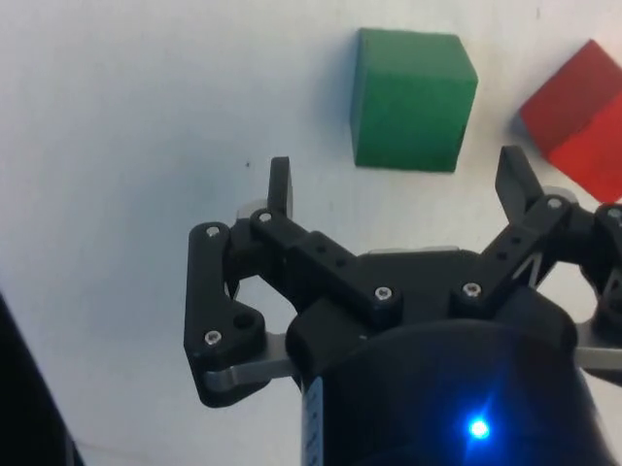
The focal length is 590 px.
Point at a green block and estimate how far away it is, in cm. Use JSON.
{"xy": [415, 82], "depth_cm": 26.1}
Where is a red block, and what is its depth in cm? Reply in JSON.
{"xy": [573, 116], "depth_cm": 28.6}
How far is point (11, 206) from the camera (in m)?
0.37
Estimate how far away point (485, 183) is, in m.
0.35
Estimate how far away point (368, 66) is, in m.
0.26
